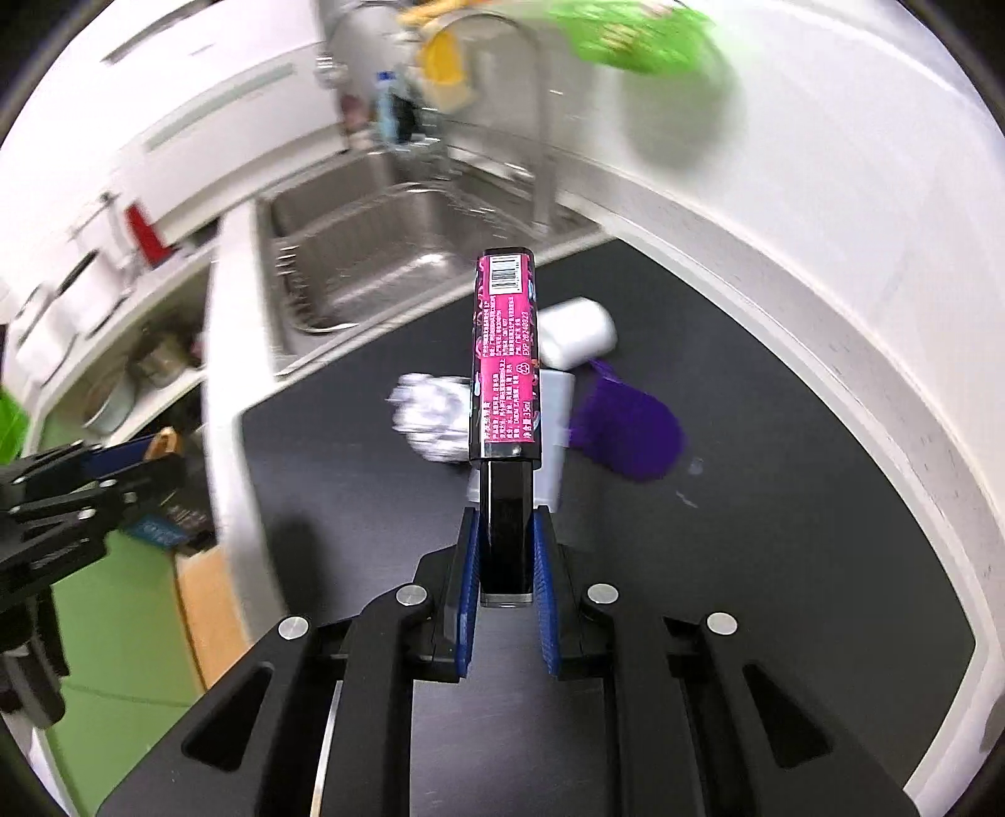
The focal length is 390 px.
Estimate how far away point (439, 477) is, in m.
0.25
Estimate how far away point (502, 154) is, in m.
0.56
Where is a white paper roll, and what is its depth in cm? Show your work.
Pixel: (573, 330)
Edge pixels: (563, 302), (584, 362)
Size in the image = √((584 - 563)² + (362 - 302)²) = 64 px
Physical size ≈ 4.8 cm
Distance from the camera = focal length × physical size / size in the image = 390 × 4.8 / 64 = 29.2 cm
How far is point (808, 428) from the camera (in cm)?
25.0
